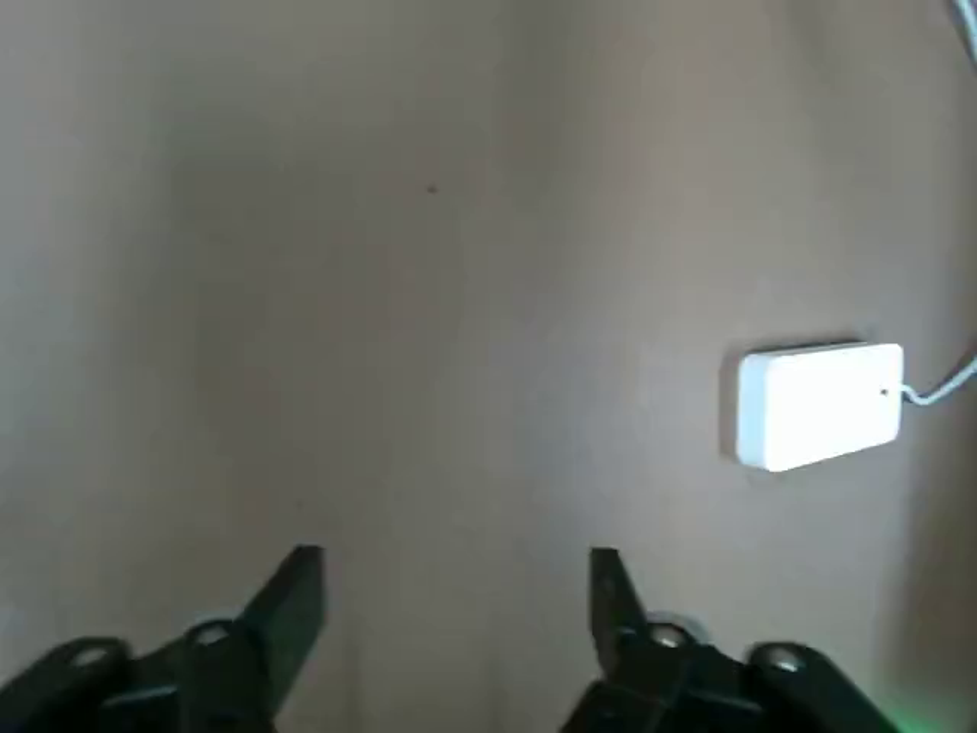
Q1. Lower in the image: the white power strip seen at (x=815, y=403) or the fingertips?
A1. The fingertips

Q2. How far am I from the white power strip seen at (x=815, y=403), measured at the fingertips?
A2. Approx. 39.8 centimeters

